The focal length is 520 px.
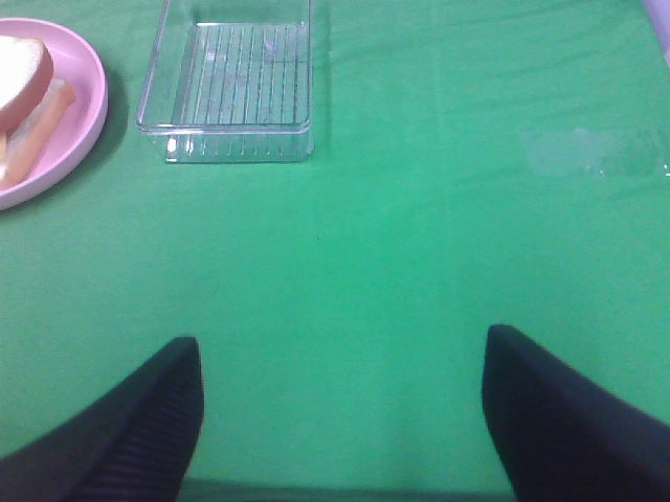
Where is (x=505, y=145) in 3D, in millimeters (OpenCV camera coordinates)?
(143, -73, 444)

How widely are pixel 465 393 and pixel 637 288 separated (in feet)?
0.494

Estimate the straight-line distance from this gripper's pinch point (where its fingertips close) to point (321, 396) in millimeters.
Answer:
231

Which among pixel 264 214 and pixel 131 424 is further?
pixel 264 214

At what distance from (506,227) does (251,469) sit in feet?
0.814

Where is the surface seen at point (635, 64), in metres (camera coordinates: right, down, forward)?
(0.280, -0.157, 0.493)

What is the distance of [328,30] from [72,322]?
35.0 cm

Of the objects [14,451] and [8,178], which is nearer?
[14,451]

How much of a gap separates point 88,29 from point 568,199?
473 mm

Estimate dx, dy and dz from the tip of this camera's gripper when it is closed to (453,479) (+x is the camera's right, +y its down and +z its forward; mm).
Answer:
(70, 115, 193)

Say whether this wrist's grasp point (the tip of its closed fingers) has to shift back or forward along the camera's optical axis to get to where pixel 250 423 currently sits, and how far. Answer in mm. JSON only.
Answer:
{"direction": "forward", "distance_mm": 210}

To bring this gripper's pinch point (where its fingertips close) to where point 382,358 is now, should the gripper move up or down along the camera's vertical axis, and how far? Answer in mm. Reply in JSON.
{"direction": "down", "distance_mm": 53}

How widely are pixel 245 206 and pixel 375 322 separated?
0.139 metres

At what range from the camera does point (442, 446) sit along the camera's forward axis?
32.3 cm

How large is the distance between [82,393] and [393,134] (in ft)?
1.002

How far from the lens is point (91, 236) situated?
40.1 cm

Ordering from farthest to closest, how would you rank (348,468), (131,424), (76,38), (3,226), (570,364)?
1. (76,38)
2. (3,226)
3. (570,364)
4. (348,468)
5. (131,424)

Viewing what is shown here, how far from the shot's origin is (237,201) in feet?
1.368

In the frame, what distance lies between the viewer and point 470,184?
0.423m

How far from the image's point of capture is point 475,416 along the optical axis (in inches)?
13.06

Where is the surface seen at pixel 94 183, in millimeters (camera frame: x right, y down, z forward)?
(-194, -40, 426)

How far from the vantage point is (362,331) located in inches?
14.20

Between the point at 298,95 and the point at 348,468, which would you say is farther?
the point at 298,95

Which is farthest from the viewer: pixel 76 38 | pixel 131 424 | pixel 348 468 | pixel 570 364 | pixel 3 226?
pixel 76 38

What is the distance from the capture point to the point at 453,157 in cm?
43.8

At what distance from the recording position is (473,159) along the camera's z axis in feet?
1.431

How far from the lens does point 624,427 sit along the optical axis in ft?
0.255
